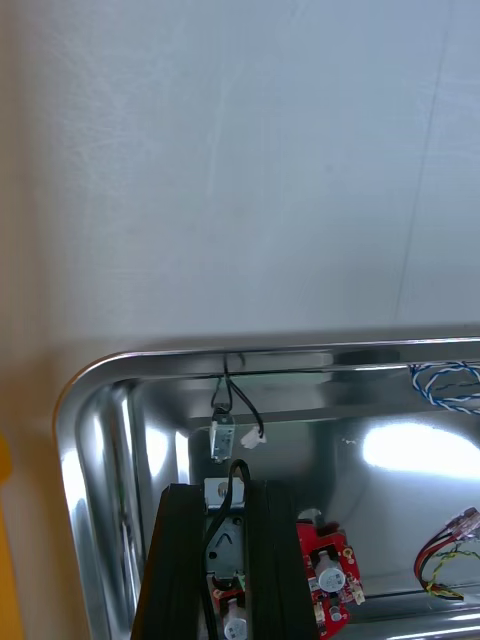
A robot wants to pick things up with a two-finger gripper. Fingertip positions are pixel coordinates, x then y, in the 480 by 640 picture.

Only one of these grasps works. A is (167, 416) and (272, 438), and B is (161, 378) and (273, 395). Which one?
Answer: A

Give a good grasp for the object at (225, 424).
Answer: [[189, 439], [251, 438]]

